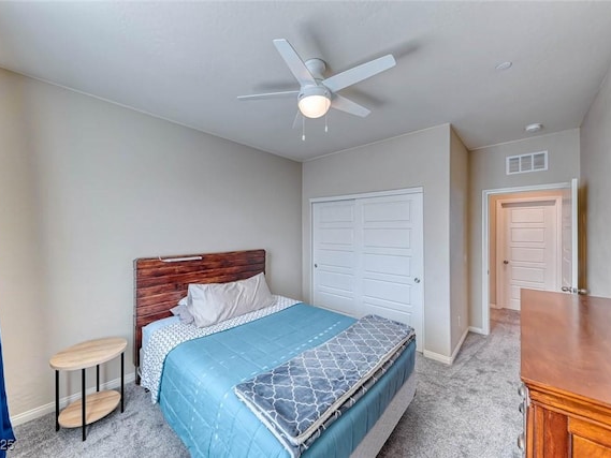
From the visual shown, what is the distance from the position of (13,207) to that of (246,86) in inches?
77.8

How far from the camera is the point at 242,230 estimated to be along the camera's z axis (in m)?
3.39

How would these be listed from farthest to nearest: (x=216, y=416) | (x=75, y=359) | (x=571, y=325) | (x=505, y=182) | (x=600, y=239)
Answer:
(x=505, y=182)
(x=600, y=239)
(x=75, y=359)
(x=216, y=416)
(x=571, y=325)

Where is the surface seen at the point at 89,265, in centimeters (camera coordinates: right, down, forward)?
(-189, 32, 218)

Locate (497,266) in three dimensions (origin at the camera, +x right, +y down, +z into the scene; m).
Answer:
(3.69, 0.72, 5.09)

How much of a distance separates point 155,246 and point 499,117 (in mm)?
3745

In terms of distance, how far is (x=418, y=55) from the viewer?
5.63ft

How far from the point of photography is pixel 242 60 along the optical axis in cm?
174

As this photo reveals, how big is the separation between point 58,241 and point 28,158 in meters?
0.67

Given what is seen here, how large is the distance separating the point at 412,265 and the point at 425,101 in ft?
5.93

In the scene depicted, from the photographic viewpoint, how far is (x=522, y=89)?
216cm

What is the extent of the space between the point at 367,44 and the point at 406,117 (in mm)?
1259

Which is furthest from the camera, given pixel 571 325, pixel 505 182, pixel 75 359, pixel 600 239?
pixel 505 182

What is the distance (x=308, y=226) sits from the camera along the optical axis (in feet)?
14.1

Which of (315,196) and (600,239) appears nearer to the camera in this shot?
(600,239)

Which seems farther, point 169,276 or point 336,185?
point 336,185

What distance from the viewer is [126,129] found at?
2395 mm

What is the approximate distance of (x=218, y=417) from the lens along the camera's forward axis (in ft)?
4.56

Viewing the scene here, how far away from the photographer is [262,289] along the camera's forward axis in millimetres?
2953

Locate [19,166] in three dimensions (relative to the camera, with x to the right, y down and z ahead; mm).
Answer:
(-2167, -472, 1875)

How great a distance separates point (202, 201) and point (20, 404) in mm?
2196

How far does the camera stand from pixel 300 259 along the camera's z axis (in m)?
4.30
